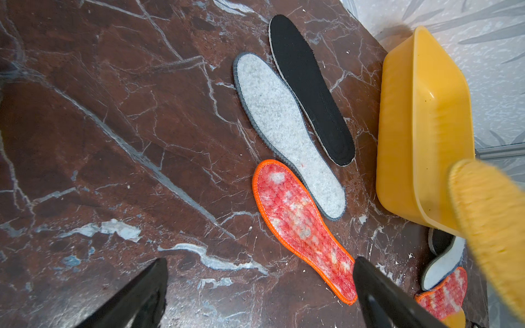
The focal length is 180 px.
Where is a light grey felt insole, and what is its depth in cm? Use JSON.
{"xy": [287, 133], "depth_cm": 25.6}
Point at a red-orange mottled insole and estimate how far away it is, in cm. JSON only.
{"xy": [301, 223], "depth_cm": 24.8}
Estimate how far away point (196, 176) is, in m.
0.200
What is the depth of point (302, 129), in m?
0.270
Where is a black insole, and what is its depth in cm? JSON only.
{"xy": [309, 87], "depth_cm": 28.6}
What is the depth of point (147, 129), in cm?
18.4
